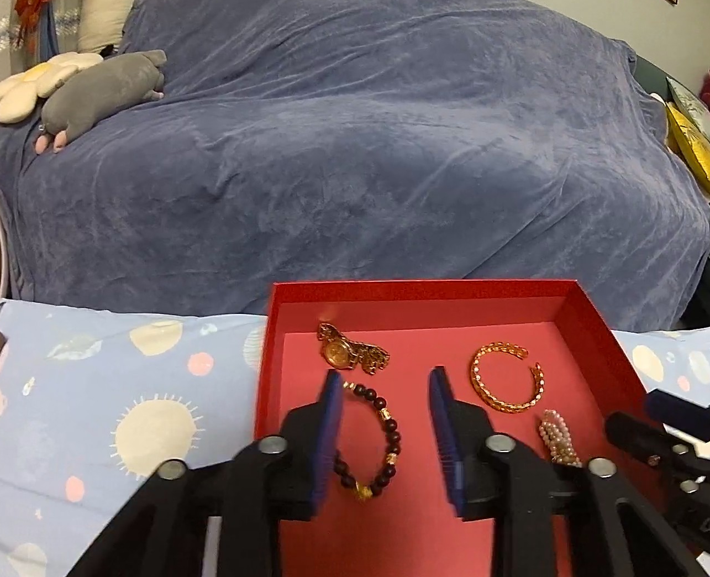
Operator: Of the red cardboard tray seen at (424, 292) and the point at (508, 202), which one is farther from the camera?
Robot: point at (508, 202)
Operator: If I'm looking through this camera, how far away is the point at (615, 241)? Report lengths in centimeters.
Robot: 63.1
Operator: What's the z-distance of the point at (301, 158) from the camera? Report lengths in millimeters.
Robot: 584
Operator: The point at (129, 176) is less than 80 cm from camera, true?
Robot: yes
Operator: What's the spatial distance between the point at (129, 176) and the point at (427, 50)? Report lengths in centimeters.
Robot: 83.2
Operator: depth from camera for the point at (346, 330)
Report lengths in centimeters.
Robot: 25.0
